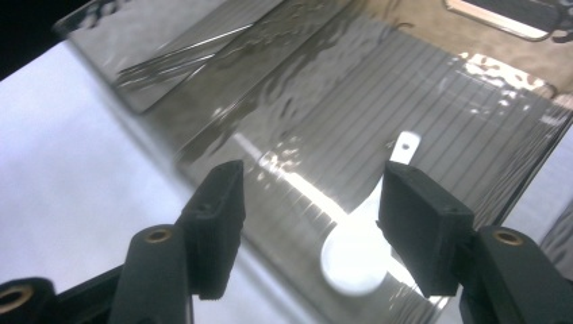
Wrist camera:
Input: Guess how far point x=180, y=114 is from the lens. [metres] Just the number.
Output: 0.218
Input: what depth is point x=362, y=300 at
[metres] Just the number.
Output: 0.193
Input: What's the distance from my viewpoint to point x=557, y=216? [metres] Just the number.
Output: 0.199
Input: How far away does point x=218, y=62 sit from the point where this was shot? [metres] Just the number.
Output: 0.213
Input: Would point x=269, y=22 be farther from the viewpoint than point x=52, y=118?
Output: No.
Input: Give an estimate of the distance between point x=269, y=22 and point x=362, y=300. [metres] Just the number.
Output: 0.210
Input: Does point x=383, y=119 lie beyond 0.1 m of the camera?
Output: Yes.
